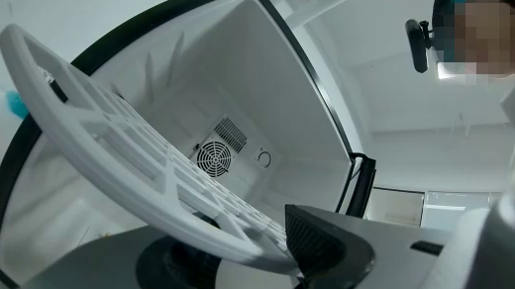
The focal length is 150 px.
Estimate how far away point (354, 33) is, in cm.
133.4
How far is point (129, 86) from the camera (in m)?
0.120
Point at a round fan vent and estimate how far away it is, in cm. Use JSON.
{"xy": [214, 155], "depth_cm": 33.2}
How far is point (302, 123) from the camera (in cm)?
28.7
